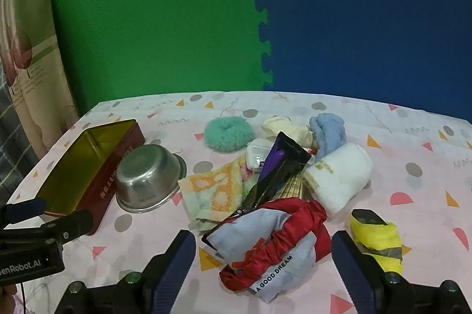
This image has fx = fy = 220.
[request] The blue cloth @ (327, 127) would linger in the frame longest under a pan in which direction, left or right?
[reply] right
[request] Would cropping away the left half of this picture keep the white towel @ (341, 174) in view?
[reply] yes
